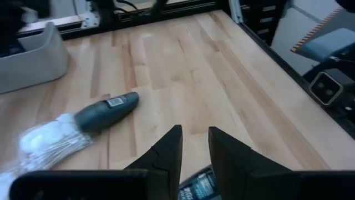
* **the white packet at pixel (46, 138) lateral offset from jaws:** 218 mm left
* **the white packet at pixel (46, 138) offset from the gripper tips along pointing direction:** 144 mm
* **the white packet at pixel (46, 138) above/below tool axis (wrist cam):** 93 mm down
